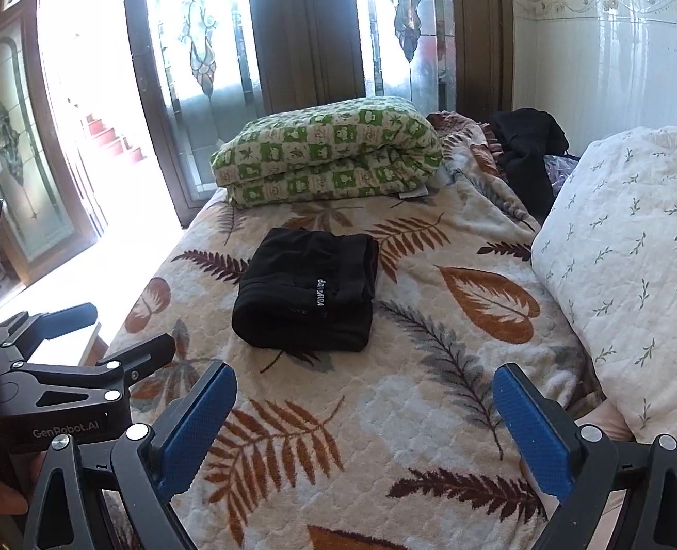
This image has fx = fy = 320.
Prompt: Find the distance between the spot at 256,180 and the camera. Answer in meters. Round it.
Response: 0.61 meters

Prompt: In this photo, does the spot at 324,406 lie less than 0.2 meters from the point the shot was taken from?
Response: No

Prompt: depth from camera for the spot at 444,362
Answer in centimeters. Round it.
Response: 32 centimeters

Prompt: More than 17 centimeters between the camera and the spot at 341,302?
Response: Yes

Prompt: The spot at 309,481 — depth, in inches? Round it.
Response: 10 inches

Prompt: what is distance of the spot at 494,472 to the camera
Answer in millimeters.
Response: 225 millimeters

